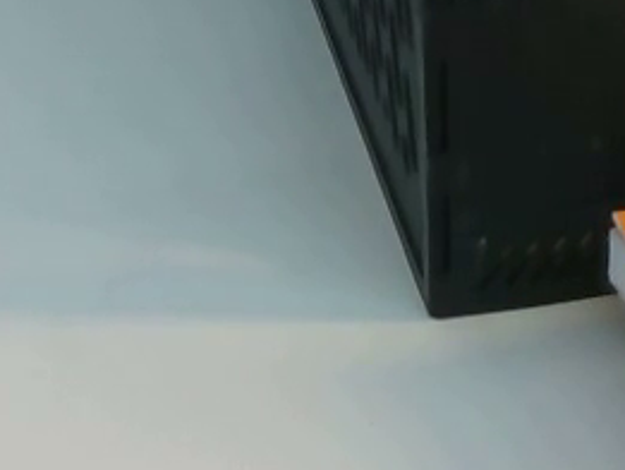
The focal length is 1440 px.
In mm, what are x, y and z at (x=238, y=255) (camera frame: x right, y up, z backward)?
(-21, -6, -409)

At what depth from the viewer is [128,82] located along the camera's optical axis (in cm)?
49.0

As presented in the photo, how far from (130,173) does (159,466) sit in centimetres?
12.8

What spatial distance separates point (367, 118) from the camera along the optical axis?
0.436 meters

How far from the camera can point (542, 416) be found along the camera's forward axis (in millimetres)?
349

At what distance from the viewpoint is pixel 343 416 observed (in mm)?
353

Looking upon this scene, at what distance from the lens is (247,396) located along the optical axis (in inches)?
14.24

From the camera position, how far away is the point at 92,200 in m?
0.437

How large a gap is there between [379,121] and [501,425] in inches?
4.24

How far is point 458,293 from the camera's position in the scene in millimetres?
373

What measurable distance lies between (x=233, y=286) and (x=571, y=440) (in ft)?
0.344

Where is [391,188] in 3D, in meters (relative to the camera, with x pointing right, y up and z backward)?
(0.022, 0.013, -0.414)

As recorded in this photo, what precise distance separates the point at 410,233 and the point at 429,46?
0.076 m

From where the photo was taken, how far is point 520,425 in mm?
347

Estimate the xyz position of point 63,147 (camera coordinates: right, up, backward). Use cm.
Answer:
(-8.0, 2.8, -46.1)

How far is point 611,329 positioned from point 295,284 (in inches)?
3.33

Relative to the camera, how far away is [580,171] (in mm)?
354
